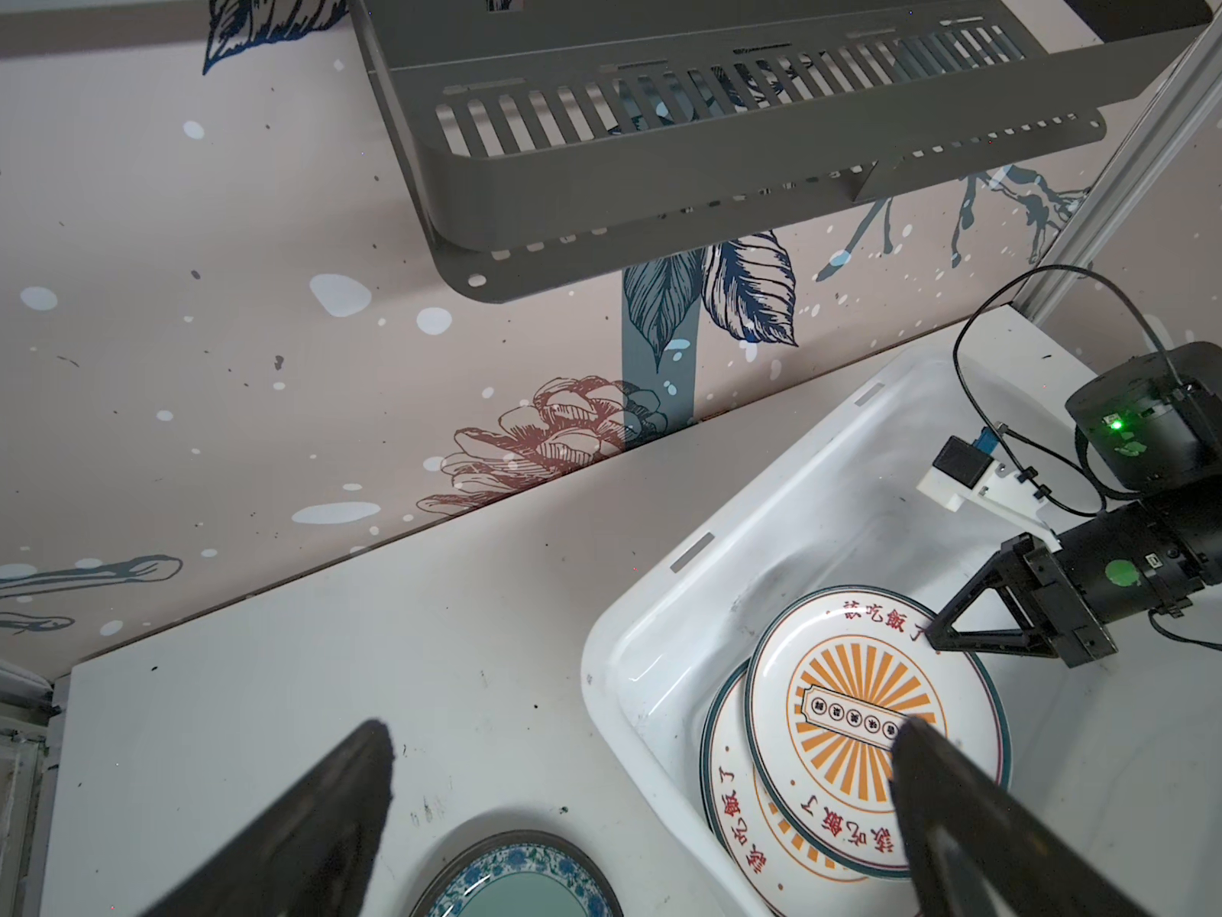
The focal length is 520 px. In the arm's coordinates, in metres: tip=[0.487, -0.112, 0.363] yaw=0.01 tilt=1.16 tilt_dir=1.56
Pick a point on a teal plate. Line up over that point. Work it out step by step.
Teal plate: pixel (523, 873)
Spot straight below the gripper: (619, 863)
Gap right in the image ≈ -0.065 m
Gap up in the image ≈ -0.004 m
Image right, in the arm's axes = (cos(yaw), sin(yaw)) = (cos(0.01), sin(0.01)) = (1.000, 0.010)
Image up, in the arm's axes = (-sin(yaw), cos(yaw)) = (-0.010, 1.000)
Move = gap right * image right + gap up * image up = -0.065 * (1.000, 0.010) + (-0.004) * (-0.010, 1.000) = (-0.065, -0.005) m
Target = tip + move = (0.487, -0.112) + (-0.065, -0.005) = (0.422, -0.117) m
Distance to move = sqrt((-0.065)^2 + (-0.005)^2) = 0.065 m
Lined up to begin with (within 0.02 m)? 0.065 >= 0.02, so no
